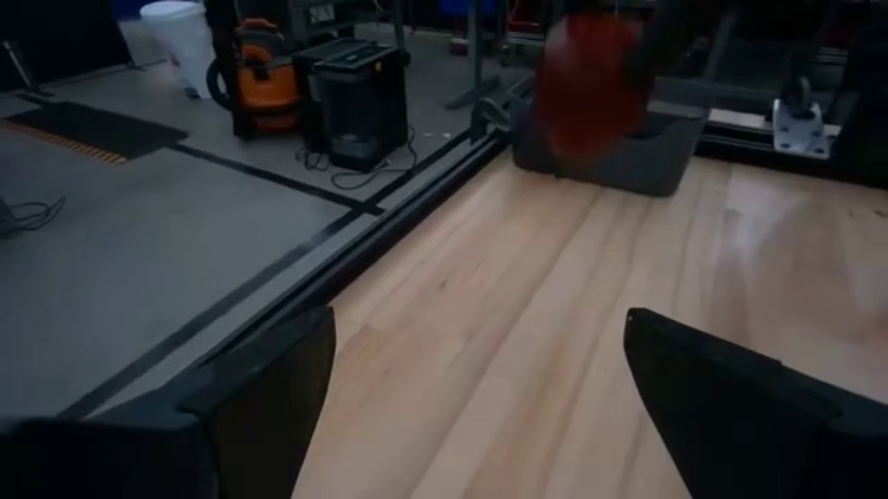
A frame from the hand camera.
In gripper coordinates, the offset from the fingertips to the held apple seen at (590, 83) is 2.8 inches to the right, 2.3 inches up and 7.1 inches forward.
